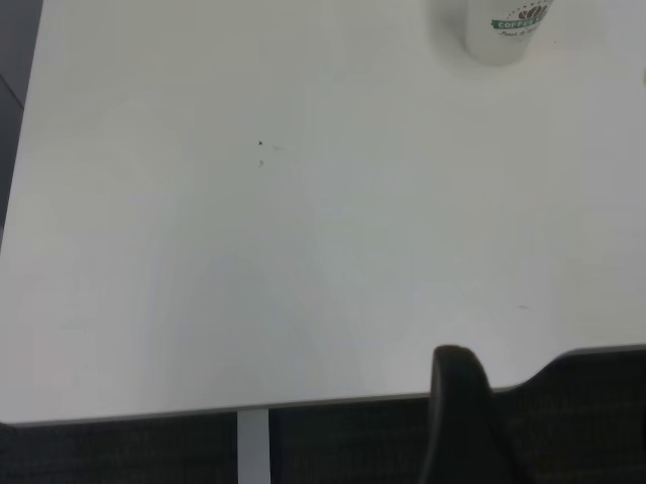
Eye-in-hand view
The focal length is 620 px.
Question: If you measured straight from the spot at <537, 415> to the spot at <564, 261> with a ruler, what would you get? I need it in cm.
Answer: 88.3 cm

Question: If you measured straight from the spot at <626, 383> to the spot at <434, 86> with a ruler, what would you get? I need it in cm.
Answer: 99.9 cm

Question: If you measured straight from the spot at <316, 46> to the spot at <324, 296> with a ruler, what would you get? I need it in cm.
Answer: 26.2 cm

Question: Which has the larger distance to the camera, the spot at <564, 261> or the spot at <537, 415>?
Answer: the spot at <537, 415>

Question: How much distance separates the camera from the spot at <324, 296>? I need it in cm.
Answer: 49.9 cm

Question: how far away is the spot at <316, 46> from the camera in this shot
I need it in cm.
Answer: 60.9 cm

